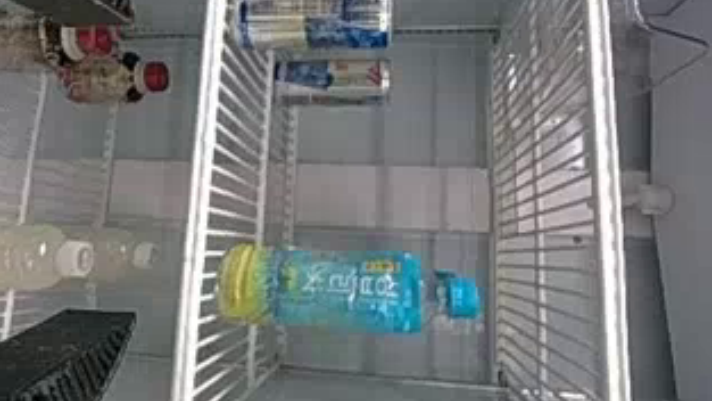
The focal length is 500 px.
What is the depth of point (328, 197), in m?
0.688
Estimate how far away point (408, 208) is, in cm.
66.9
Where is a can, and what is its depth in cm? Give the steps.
Pixel: (312, 83)
Endpoints: (276, 83), (390, 83)
Size in pixels = 390 − 276 = 114 px
Real size ≈ 12.6 cm
Depth = focal length × real size / size in pixels = 500 × 12.6 / 114 = 55.3 cm
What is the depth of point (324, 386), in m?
0.569
